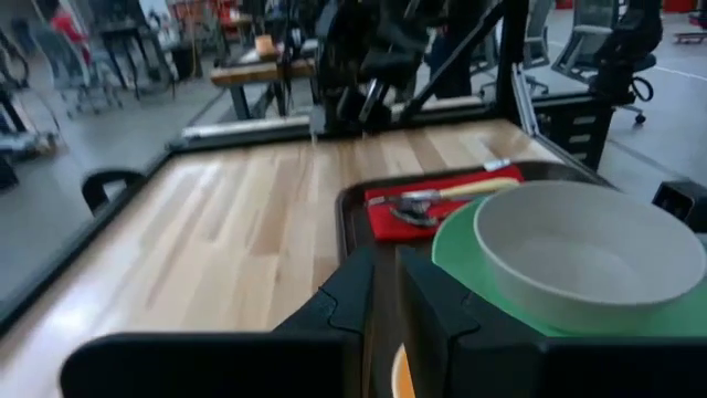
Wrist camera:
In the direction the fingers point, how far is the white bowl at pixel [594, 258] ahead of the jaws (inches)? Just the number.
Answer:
8.6
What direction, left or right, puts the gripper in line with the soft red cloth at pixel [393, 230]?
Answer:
right
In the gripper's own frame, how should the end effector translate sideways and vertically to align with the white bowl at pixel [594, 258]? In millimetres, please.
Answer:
229 to the right, 119 down
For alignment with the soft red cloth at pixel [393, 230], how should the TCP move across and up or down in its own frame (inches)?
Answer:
1.4 to the right, 5.2 down
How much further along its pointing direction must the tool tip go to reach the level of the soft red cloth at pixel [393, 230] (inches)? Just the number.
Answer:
12.3
